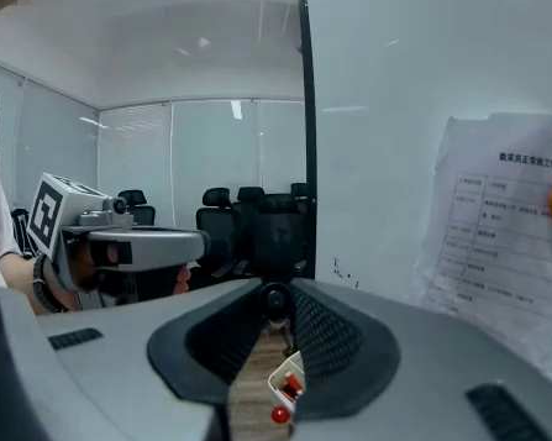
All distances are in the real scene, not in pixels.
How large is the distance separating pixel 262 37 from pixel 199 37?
2.977 feet

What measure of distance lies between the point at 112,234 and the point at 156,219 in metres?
2.611

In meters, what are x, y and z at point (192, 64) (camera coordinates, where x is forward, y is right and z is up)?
(1.865, -1.160, 2.071)

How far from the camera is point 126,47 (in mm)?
1577

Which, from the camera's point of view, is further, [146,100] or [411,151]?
[146,100]

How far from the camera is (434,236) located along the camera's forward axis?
154 mm

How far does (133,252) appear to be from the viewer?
13.3cm

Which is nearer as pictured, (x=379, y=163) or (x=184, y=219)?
(x=379, y=163)

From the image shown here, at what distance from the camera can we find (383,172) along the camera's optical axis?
0.612ft

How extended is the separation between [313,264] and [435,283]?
0.179 meters

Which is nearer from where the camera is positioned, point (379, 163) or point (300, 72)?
point (379, 163)

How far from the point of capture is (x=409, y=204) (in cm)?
17.0

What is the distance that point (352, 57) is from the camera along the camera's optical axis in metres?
0.175

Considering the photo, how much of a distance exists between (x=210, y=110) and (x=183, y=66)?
80.1 centimetres

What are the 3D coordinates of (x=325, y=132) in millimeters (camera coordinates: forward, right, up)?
(239, 71, 122)

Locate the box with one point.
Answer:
(287, 383)

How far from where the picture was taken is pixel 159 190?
2222mm

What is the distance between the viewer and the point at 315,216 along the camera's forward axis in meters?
0.284
